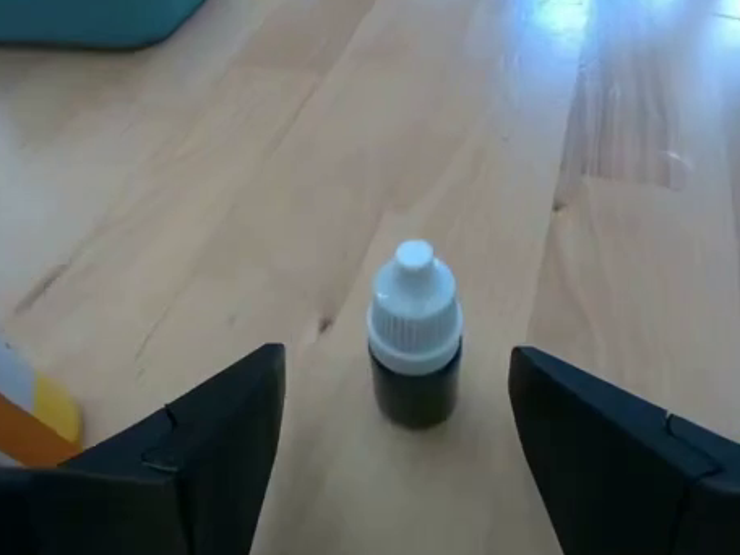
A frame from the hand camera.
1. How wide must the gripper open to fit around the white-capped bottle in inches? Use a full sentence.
Width-wise, the white-capped bottle comes in at 0.7 inches.
